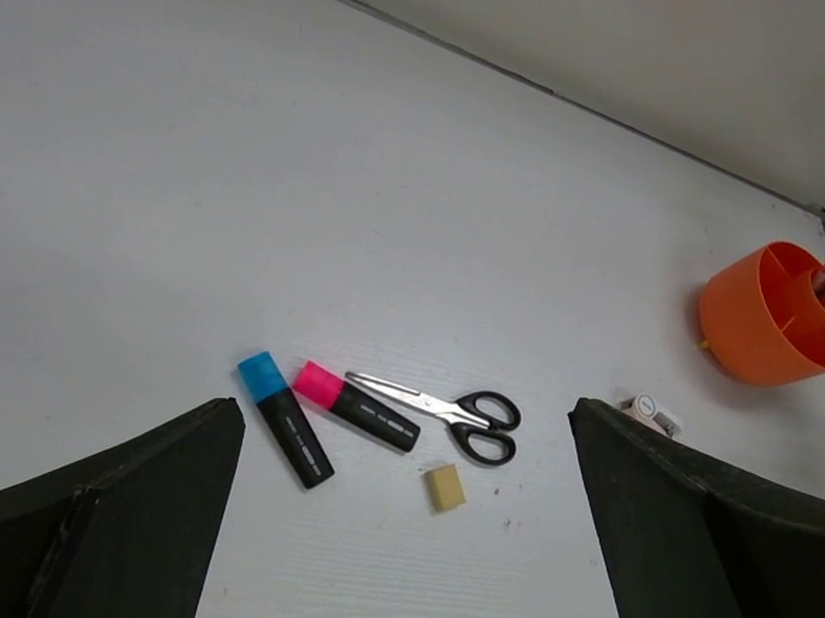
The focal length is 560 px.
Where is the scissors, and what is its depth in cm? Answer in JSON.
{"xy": [467, 422], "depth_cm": 46.8}
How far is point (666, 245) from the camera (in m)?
0.669
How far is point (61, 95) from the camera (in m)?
0.427
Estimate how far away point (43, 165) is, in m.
0.404
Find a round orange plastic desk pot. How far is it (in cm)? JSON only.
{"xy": [770, 333], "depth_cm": 54.4}
